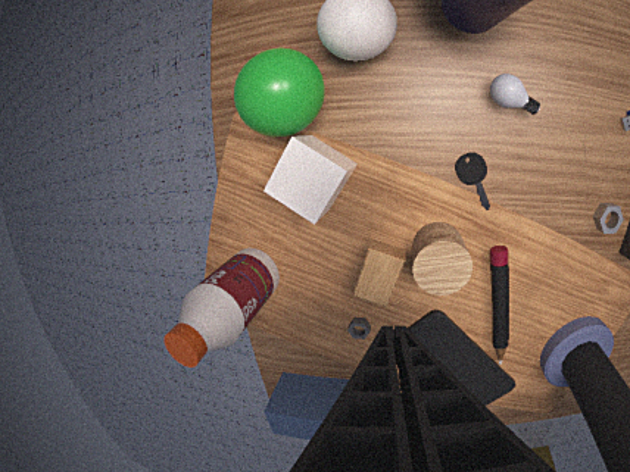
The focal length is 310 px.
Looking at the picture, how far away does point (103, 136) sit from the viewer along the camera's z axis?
151.1 centimetres

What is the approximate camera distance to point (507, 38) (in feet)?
0.564

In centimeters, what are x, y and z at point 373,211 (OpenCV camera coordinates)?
(4.8, -2.1, 25.2)

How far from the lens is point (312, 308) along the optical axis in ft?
0.992

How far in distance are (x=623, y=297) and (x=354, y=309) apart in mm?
295

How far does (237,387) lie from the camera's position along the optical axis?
1854 mm

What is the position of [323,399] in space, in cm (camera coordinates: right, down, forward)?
(0.3, 17.5, 30.1)

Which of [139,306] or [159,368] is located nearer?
[139,306]

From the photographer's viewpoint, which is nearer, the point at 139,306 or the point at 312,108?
the point at 312,108

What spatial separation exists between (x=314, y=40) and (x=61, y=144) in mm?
2438

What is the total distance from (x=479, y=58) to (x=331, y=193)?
0.157 metres

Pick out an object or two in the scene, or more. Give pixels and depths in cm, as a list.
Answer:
- bottle (223, 306): 21.6 cm
- cylinder (440, 259): 20.3 cm
- ball (278, 91): 17.9 cm
- block (380, 272): 24.2 cm
- marker (499, 299): 22.8 cm
- nut (356, 331): 29.4 cm

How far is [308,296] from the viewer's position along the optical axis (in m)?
0.299

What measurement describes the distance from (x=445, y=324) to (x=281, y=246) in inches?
6.65

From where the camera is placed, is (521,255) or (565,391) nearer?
(521,255)

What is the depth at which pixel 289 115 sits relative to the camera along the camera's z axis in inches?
7.49

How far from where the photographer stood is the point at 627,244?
178mm

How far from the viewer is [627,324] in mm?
206
